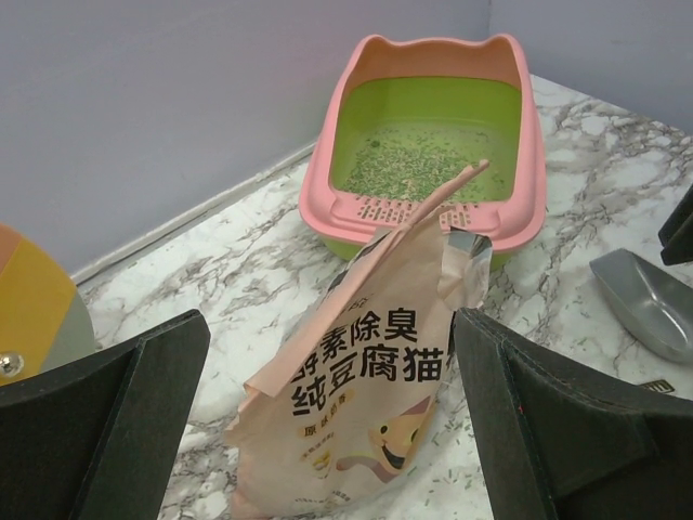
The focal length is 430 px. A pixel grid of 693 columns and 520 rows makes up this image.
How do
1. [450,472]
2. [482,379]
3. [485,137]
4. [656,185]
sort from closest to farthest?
1. [482,379]
2. [450,472]
3. [656,185]
4. [485,137]

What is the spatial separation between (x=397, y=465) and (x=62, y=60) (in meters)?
0.51

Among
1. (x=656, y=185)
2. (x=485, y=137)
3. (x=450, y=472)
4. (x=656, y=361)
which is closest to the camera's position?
(x=450, y=472)

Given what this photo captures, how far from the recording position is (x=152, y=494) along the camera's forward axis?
0.11 m

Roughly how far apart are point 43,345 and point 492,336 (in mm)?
421

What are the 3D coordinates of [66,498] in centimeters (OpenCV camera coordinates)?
(-5.1, 4.2, 7.5)

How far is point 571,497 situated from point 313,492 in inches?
10.86

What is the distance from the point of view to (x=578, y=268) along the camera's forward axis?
50.7 centimetres

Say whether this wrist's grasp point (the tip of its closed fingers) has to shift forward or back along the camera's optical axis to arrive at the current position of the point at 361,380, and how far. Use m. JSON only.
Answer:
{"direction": "forward", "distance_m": 0.147}

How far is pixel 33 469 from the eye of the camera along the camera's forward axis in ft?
0.22

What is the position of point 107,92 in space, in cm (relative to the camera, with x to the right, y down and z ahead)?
(-28.1, -20.0, 48.6)

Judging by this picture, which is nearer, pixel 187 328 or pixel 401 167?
pixel 187 328

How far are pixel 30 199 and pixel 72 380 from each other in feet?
1.76

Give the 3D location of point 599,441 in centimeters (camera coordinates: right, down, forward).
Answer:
(3.8, 2.7, 6.5)

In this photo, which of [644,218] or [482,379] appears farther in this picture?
[644,218]

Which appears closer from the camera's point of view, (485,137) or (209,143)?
(209,143)

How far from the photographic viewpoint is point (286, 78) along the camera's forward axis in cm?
62.6

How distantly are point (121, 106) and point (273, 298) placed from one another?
293 millimetres

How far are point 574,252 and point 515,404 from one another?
49.0cm

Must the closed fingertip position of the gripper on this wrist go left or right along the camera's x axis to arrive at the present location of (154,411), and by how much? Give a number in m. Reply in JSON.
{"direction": "left", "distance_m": 0.042}

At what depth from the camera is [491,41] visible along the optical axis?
569mm

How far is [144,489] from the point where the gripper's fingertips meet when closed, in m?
0.07

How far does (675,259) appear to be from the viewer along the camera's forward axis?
326 mm

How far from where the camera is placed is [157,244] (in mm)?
620

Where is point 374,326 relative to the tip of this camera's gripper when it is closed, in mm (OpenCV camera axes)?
(23, 23, 139)

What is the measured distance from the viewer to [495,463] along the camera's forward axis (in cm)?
11.0

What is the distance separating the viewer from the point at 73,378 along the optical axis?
0.08m
